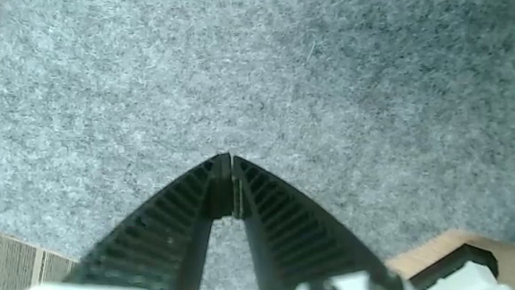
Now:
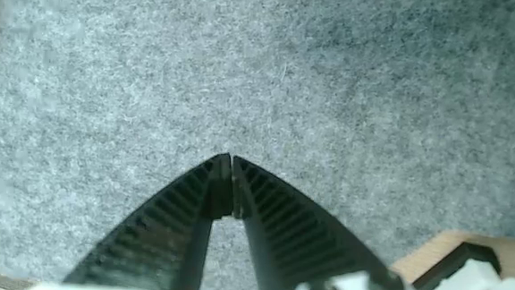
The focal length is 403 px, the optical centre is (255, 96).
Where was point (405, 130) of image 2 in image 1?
[426, 123]
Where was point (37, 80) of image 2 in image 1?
[51, 30]
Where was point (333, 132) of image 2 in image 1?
[353, 118]
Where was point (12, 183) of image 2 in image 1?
[10, 136]
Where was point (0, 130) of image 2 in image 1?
[5, 78]
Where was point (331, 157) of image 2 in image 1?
[346, 143]
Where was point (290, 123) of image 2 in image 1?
[309, 104]
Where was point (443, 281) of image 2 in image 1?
[439, 280]
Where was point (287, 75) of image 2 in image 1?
[314, 54]
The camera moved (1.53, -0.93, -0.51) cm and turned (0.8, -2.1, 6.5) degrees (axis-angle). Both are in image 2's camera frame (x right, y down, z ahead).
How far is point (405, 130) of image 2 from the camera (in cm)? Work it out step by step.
In image 1: (426, 123)
Lens distortion: small
With the camera's turn undone = (426, 123) rotated by (-0.8, 2.1, -6.5) degrees = (446, 108)
Shift in x = 446 − 405 = 41 px
Pixels from centre = 446 − 255 = 191 px
Depth = (focal length × move right − pixels from centre × move ahead) / shift = (403 × 1.53 − 191 × (-0.51)) / 41 = (616.59 − (-97.41)) / 41 = 714 / 41 = 17.4 cm
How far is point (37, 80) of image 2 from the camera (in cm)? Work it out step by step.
In image 1: (51, 30)
Lens distortion: small
With the camera's turn undone = (51, 30) rotated by (-0.8, 2.1, -6.5) degrees = (64, 59)
Shift in x = 64 − 37 = 27 px
Pixels from centre = 64 − 255 = -191 px
Depth = (focal length × move right − pixels from centre × move ahead) / shift = (403 × 1.53 − (-191) × (-0.51)) / 27 = (616.59 − 97.41) / 27 = 519.18 / 27 = 19.2 cm
